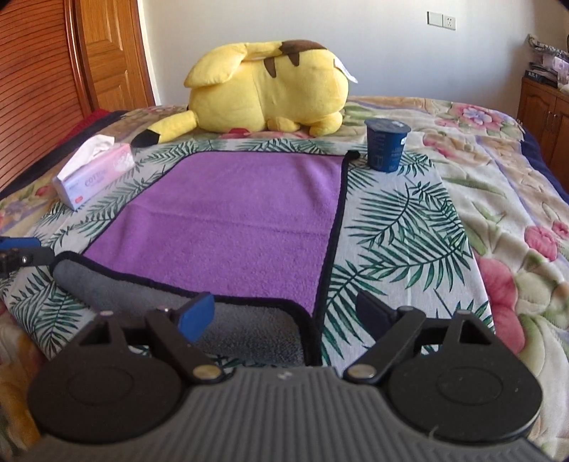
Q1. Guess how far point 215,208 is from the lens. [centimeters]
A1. 29.1

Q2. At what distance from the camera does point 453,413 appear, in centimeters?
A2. 3.6

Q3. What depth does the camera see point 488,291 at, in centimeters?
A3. 19.8

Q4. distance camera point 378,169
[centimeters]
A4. 34.6

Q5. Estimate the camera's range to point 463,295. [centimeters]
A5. 18.3

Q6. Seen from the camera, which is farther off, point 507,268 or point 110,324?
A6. point 507,268

